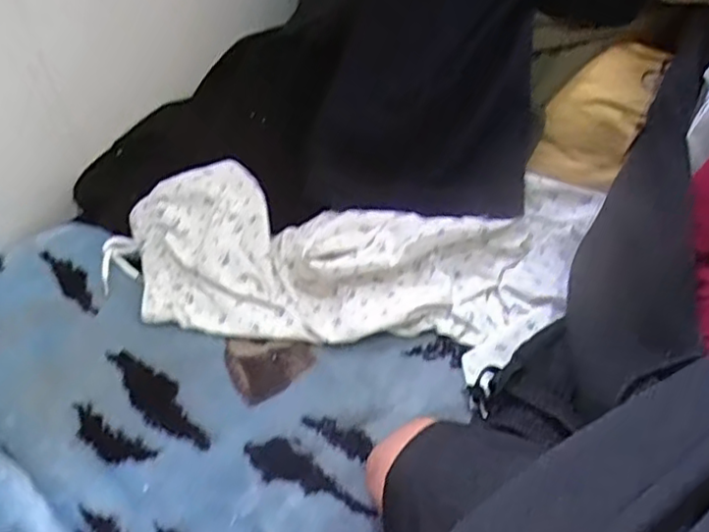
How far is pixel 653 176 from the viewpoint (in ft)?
2.24

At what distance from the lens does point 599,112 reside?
67.5 cm

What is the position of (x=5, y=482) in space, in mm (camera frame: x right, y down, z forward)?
(-289, 179, 555)

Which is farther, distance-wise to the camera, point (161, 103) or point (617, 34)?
point (161, 103)

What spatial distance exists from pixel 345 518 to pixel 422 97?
458 mm

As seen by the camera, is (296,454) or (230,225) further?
(230,225)

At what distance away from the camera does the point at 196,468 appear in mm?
592

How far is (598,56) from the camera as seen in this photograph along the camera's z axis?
632 mm

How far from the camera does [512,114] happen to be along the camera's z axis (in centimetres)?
67.8

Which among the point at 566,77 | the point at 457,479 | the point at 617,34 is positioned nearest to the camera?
the point at 457,479

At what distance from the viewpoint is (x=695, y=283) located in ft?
2.03

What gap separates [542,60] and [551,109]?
0.188ft

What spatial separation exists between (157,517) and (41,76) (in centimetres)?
50.5

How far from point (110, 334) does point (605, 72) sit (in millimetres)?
551

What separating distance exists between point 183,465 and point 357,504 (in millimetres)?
159

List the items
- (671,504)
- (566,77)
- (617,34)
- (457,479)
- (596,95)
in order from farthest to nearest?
(566,77) > (596,95) > (617,34) > (457,479) > (671,504)

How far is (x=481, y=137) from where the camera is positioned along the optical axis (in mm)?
748

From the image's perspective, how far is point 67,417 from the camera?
2.054ft

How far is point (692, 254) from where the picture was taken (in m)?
0.62

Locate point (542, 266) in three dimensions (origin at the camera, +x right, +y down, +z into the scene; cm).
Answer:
(20.3, 0.1, 72.4)

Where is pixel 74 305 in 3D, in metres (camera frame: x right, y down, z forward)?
(-0.295, 0.042, 0.706)

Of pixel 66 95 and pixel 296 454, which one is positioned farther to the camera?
pixel 66 95

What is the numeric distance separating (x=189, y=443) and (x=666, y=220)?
1.582 feet
